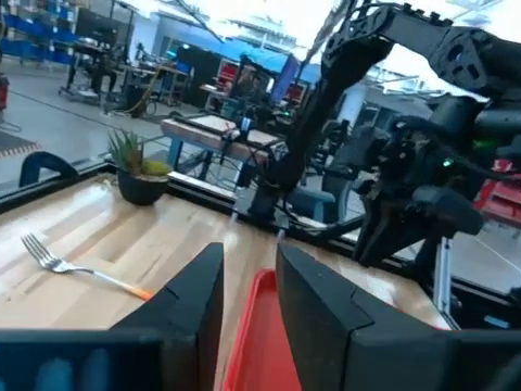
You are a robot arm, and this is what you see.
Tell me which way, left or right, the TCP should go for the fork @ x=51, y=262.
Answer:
Left
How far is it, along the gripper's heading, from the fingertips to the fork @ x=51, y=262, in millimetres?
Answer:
Approximately 285 millimetres
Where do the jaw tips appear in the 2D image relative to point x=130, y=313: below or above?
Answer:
Above
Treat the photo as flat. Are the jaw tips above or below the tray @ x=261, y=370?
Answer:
Above
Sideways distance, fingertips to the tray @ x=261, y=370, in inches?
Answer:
Right: 1.2 inches
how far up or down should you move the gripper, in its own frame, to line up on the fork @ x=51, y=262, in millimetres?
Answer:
Down: 167 millimetres
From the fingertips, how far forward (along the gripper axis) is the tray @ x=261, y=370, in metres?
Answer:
Approximately 0.190 metres
